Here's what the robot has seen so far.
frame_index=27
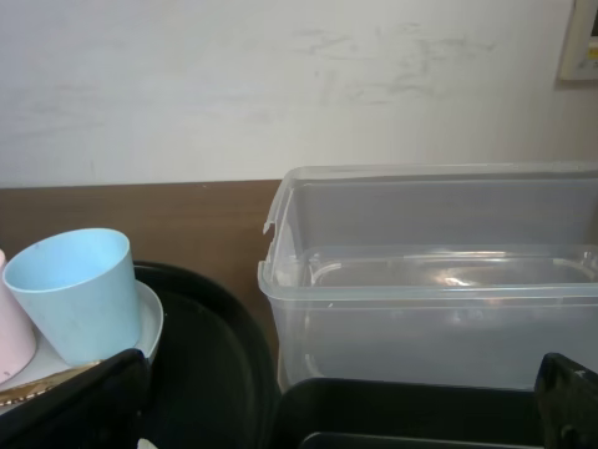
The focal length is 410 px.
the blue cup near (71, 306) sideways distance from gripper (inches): 7 to the left
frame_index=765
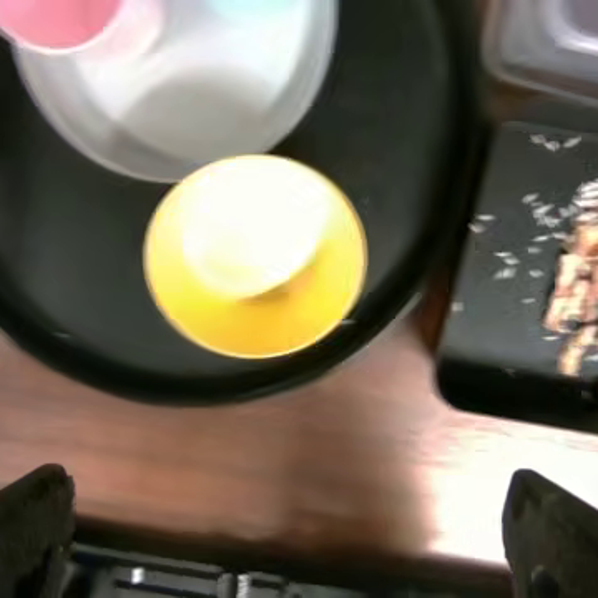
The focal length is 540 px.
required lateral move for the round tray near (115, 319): left
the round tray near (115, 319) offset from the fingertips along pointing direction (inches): 10
